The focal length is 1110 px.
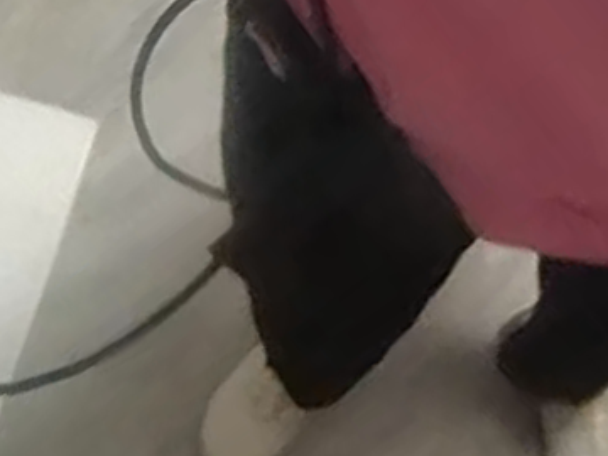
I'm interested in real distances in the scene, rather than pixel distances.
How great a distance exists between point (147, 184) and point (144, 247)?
0.077 metres

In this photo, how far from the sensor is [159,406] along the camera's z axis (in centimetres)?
122.2

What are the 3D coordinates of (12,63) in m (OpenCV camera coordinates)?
(-0.351, -0.203, 1.333)

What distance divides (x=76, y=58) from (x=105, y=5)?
78 millimetres

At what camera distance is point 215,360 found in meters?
1.241

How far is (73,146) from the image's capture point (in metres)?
1.334

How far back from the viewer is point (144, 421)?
121.6cm

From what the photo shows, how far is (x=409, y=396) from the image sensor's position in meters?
1.284

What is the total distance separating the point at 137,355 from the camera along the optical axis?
47.99 inches

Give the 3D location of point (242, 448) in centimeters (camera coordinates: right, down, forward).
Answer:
(-6.6, 23.8, 121.0)

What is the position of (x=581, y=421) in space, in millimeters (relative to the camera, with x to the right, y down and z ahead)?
(291, 210, 1279)

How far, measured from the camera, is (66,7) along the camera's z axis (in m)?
1.369

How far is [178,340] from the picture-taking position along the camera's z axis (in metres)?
1.232

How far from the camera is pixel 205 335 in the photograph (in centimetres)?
124.0
